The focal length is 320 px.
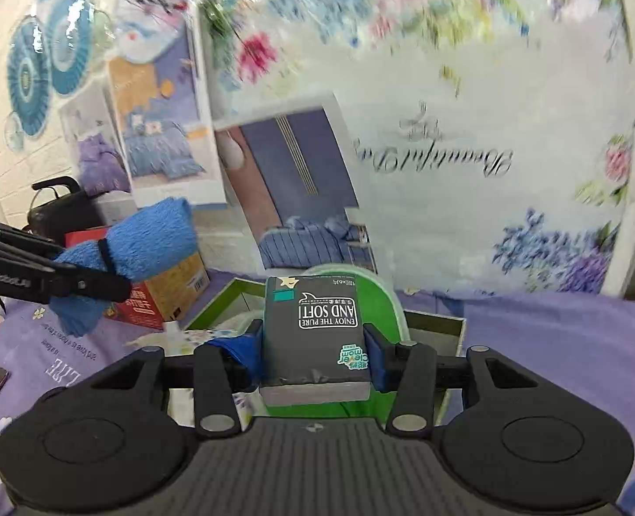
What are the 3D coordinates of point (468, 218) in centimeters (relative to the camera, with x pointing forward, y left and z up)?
(32.0, -16.1, 4.1)

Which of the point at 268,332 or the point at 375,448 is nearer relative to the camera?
the point at 375,448

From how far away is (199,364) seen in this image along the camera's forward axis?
0.262 feet

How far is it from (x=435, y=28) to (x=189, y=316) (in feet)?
1.591

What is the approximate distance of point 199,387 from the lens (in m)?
0.069

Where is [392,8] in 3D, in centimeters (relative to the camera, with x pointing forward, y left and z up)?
(23.1, -7.0, 22.9)

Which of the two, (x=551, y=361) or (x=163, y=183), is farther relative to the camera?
(x=163, y=183)

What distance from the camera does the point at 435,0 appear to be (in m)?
0.213

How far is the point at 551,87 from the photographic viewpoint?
21.4 cm

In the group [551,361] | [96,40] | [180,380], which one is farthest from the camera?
[96,40]

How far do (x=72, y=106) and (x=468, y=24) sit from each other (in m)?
0.649

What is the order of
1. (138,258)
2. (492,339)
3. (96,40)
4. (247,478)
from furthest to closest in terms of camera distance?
(96,40)
(492,339)
(138,258)
(247,478)

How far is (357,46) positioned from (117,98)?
1.245 ft

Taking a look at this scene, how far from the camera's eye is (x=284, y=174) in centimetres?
36.1

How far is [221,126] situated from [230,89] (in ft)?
0.153

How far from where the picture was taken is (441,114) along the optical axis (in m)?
0.272

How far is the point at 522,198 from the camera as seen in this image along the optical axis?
28.4 centimetres

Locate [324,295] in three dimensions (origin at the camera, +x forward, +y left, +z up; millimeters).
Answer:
(131, -3, -15)

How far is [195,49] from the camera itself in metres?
0.322

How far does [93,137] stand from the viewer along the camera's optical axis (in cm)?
46.5

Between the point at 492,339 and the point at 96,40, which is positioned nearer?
the point at 492,339

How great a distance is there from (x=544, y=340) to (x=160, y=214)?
1.250 feet

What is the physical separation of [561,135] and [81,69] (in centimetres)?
70.9
